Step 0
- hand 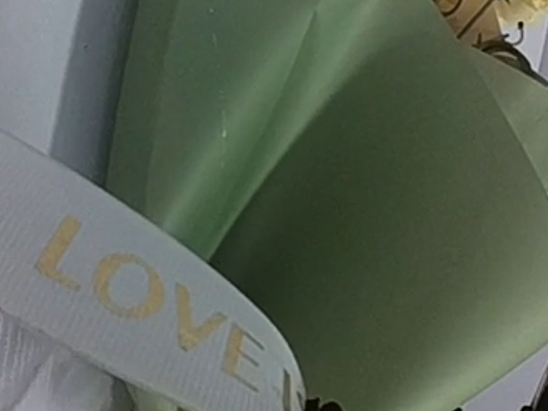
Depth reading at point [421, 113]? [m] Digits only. 0.16
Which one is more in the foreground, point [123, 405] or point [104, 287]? point [104, 287]
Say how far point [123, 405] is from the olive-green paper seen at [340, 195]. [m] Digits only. 0.14
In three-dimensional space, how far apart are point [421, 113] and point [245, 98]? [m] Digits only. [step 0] 0.05
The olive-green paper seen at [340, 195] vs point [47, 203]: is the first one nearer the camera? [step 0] no
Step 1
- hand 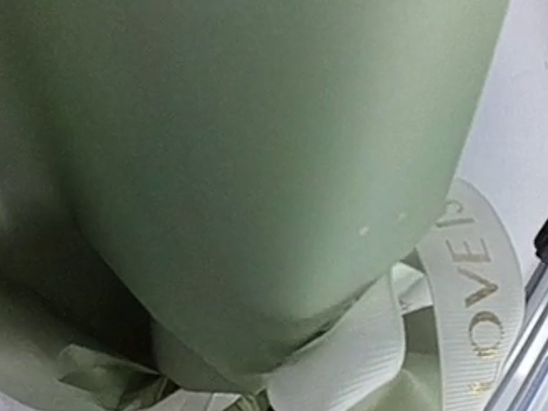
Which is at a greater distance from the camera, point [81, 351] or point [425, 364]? point [81, 351]
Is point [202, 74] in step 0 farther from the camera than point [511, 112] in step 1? no
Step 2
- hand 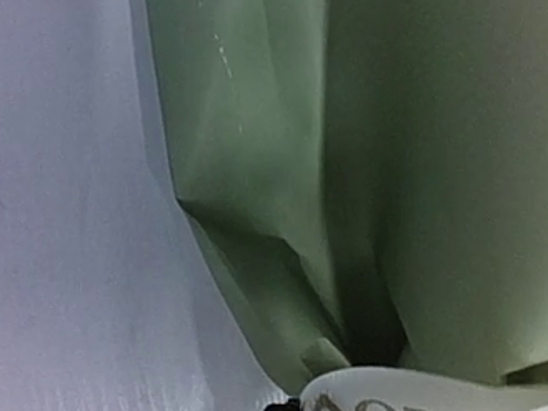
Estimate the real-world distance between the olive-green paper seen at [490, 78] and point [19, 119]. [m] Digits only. 0.15
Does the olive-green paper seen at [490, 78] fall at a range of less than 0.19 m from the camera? yes
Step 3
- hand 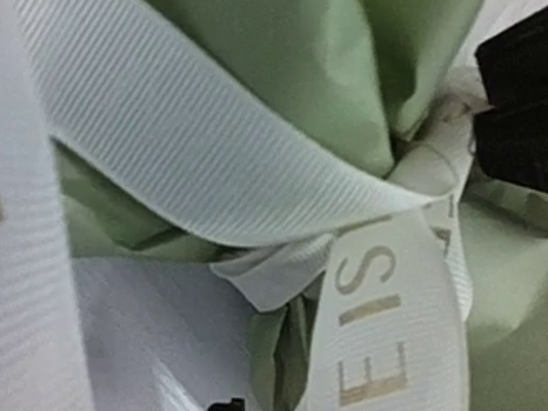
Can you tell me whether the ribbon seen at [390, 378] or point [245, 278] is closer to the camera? ribbon seen at [390, 378]
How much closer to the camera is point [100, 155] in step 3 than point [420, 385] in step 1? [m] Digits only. 0.03
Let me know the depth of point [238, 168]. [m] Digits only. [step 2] 0.15
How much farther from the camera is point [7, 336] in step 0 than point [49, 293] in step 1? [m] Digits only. 0.04
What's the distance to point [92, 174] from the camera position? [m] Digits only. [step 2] 0.18
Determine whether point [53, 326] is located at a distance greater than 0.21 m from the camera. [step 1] no
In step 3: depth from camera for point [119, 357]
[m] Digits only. 0.13
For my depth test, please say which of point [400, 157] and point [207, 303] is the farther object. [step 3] point [207, 303]
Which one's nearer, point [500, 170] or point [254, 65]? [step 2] point [500, 170]
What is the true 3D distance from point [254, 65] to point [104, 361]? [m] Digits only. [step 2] 0.11
